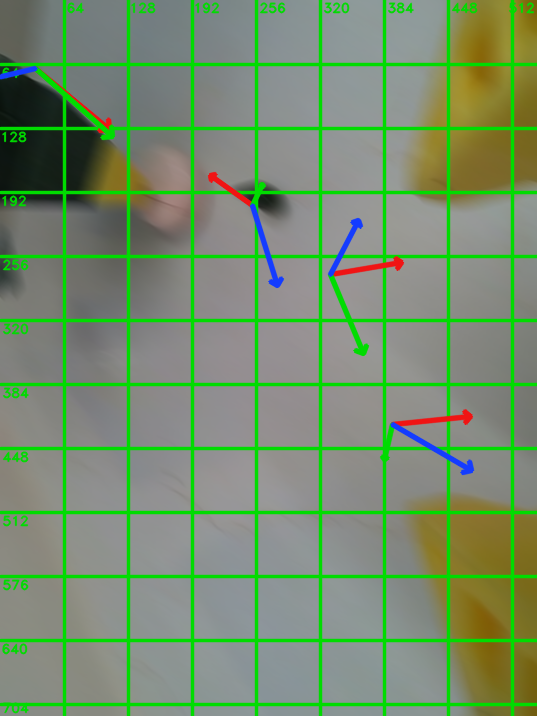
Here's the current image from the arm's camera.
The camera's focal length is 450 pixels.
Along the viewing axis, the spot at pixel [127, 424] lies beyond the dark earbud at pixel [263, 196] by 13.7 cm.
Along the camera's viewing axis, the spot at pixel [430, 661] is 19.7 cm out.
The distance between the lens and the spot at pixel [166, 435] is 33.1 cm.
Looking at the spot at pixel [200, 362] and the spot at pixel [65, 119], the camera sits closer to the spot at pixel [65, 119].
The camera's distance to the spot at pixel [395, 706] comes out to 21.0 cm.
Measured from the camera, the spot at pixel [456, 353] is 18.0 cm away.
